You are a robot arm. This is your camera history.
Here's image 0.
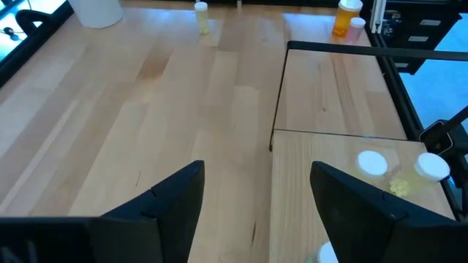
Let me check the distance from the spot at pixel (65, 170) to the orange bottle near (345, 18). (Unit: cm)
About 58.4 cm

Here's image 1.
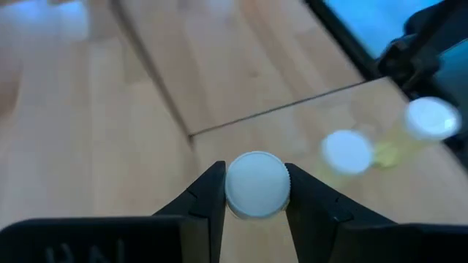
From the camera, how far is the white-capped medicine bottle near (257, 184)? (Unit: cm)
About 9.3 cm

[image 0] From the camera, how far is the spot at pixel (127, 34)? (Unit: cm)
About 53.8 cm

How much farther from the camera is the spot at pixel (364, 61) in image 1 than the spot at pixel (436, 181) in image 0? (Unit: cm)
7.9 cm

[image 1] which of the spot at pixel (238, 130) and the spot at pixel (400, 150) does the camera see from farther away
The spot at pixel (238, 130)

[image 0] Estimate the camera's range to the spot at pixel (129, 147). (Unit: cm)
About 36.4 cm

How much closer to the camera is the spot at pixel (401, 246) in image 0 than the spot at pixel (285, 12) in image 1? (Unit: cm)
30.5 cm

